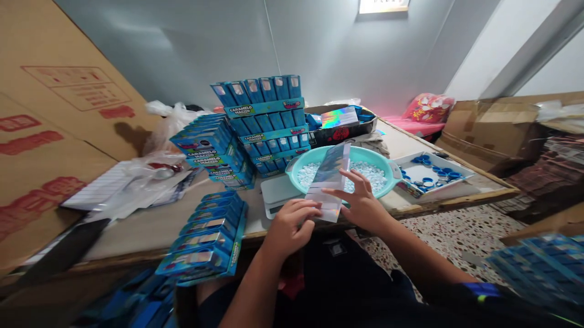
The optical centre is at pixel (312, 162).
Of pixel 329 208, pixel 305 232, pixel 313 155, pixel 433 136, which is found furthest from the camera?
pixel 433 136

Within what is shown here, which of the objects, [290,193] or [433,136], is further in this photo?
[433,136]

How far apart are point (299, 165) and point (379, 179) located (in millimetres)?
253

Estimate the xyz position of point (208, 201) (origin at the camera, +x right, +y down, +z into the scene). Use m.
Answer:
(-0.269, 0.134, 0.377)

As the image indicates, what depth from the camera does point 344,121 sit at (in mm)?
683

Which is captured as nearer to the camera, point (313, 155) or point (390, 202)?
point (390, 202)

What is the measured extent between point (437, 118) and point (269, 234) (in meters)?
1.689

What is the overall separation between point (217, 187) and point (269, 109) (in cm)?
44.7

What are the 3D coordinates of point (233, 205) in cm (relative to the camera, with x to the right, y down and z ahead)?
(-20.0, 14.6, 37.1)

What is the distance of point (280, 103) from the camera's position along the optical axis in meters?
0.395

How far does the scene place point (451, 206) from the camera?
1.354ft

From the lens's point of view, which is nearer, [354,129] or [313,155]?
[313,155]

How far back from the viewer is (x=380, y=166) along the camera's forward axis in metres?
0.471

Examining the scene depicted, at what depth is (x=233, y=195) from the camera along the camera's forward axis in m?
0.393

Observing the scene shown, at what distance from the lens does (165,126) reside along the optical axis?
673mm

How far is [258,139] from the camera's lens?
0.446m

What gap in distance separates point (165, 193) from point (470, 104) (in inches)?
72.74

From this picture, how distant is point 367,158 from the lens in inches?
20.10

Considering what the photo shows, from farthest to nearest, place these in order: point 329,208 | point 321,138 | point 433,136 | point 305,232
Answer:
point 433,136
point 321,138
point 329,208
point 305,232

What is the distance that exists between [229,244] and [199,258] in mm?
65

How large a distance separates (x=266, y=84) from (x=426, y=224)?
4.759 feet

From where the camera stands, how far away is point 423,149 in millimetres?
655

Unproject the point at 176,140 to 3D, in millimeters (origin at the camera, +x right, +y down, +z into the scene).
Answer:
(-277, -62, 298)
